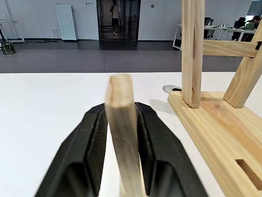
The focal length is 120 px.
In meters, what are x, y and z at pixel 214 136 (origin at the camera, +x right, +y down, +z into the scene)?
(0.138, 0.052, 0.201)

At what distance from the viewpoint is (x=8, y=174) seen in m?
0.156

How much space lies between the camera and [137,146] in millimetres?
72

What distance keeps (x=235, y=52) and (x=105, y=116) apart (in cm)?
27.0

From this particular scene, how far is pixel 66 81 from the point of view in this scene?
15.87 inches

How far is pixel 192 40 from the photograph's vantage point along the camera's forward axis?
20.6cm

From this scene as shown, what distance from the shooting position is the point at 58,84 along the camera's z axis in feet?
1.260

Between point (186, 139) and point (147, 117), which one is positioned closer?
point (147, 117)

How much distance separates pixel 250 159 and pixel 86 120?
0.718ft

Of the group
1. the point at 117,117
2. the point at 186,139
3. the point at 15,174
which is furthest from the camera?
the point at 186,139

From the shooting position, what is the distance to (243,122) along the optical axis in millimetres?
233

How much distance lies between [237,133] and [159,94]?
0.626 feet

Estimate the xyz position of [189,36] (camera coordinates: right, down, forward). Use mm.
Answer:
(99, -113, 208)

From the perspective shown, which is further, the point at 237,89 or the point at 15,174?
the point at 237,89

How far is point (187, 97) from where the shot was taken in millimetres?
253

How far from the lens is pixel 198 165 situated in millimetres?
175

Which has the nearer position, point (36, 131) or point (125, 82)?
point (125, 82)

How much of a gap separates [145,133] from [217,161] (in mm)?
163

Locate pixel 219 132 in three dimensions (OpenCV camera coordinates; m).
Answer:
(0.151, 0.048, 0.208)

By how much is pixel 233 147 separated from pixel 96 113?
210mm

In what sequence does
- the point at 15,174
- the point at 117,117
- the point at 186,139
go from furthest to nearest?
the point at 186,139 > the point at 15,174 > the point at 117,117

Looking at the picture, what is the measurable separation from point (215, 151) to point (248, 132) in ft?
0.299

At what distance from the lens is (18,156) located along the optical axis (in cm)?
17.9
